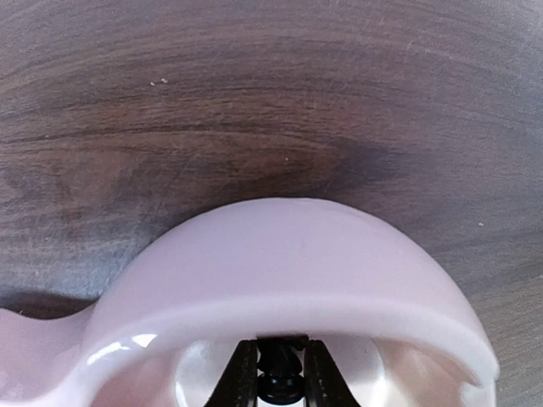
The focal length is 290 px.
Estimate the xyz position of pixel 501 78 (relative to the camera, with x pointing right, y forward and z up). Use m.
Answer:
(0.104, 0.096, 0.057)

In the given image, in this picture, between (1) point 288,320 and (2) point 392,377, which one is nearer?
(1) point 288,320

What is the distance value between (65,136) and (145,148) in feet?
0.129

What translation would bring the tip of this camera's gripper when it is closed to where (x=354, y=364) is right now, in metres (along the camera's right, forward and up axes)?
(0.029, 0.005, -0.009)

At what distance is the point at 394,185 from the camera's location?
0.320ft

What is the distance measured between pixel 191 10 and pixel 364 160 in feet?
0.287

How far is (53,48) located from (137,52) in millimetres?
49

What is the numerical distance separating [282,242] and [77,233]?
0.087 m

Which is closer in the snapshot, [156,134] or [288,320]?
[288,320]

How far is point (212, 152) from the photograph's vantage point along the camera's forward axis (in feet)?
0.312

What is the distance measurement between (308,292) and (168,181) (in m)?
0.067

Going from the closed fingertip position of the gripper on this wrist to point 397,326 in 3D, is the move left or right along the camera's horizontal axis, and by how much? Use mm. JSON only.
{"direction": "right", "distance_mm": 22}

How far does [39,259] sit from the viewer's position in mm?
96

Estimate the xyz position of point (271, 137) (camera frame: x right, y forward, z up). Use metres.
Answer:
(-0.001, 0.095, 0.021)

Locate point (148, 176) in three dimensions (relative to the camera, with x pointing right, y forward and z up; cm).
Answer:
(-4.5, 9.5, 0.9)

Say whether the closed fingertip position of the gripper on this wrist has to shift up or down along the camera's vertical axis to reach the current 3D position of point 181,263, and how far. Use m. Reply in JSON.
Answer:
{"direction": "up", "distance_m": 0.041}

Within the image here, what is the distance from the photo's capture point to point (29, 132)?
0.302ft

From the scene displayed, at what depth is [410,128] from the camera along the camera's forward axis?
0.096 m

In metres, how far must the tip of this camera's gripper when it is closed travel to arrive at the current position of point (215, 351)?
0.025

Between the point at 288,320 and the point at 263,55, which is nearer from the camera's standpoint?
the point at 288,320

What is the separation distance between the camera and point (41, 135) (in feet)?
0.303

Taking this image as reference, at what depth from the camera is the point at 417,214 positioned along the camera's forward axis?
0.322 ft

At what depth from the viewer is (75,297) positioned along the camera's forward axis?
0.097 metres

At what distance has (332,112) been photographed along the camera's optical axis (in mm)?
95

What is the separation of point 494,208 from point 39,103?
203mm
